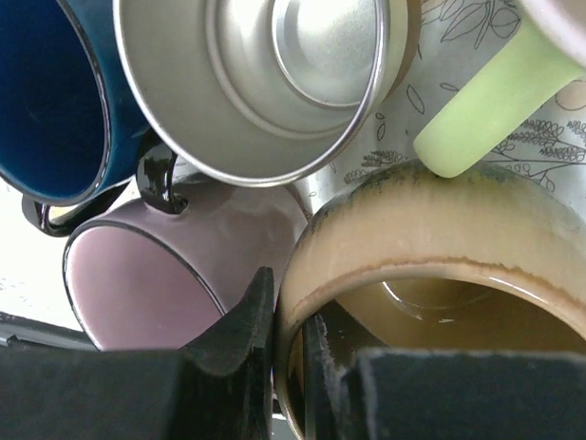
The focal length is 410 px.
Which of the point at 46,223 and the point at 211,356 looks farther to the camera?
the point at 46,223

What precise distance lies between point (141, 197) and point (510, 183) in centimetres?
11.9

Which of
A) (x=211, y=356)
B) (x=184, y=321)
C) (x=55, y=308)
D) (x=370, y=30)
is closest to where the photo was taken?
(x=211, y=356)

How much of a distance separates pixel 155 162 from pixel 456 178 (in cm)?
9.9

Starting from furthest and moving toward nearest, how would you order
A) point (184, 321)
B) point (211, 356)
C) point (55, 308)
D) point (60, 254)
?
point (55, 308) → point (60, 254) → point (184, 321) → point (211, 356)

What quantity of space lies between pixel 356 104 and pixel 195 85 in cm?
6.9

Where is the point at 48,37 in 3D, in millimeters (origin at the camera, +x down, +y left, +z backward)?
(-82, 110, -185)

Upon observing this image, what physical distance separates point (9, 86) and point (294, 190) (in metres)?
0.134

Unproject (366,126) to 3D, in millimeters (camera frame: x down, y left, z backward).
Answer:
(-41, -32, -183)

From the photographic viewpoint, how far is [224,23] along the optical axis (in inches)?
6.04

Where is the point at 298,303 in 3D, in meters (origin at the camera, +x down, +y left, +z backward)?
(0.020, -0.001, -0.098)

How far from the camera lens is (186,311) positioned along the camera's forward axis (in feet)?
0.704

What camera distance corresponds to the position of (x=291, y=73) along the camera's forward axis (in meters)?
0.185

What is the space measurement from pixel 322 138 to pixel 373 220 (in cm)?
4.6

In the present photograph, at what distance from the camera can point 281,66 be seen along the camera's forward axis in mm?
184

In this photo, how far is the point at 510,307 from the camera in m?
0.141

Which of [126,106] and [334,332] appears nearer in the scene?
[334,332]

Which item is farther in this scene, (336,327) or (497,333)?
(497,333)

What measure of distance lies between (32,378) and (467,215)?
0.086 meters

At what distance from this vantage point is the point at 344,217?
103 millimetres

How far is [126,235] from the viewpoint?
185 millimetres

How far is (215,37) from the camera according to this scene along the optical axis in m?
0.150

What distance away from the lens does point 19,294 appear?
38.7cm
